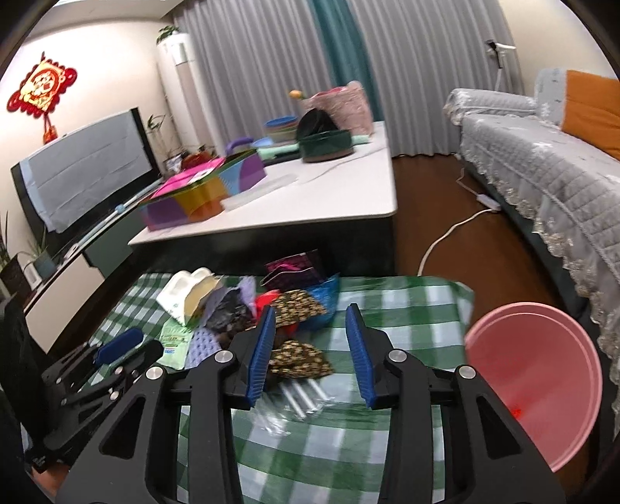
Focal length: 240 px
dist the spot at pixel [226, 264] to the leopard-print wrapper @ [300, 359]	23.8 centimeters
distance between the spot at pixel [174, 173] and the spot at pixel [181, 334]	168.0 centimeters
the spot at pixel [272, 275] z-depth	31.4 centimeters
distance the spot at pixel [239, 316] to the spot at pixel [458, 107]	163.6 centimeters
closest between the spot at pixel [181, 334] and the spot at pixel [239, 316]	the spot at pixel [239, 316]
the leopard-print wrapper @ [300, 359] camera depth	21.6 centimeters
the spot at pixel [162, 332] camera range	32.1 centimeters
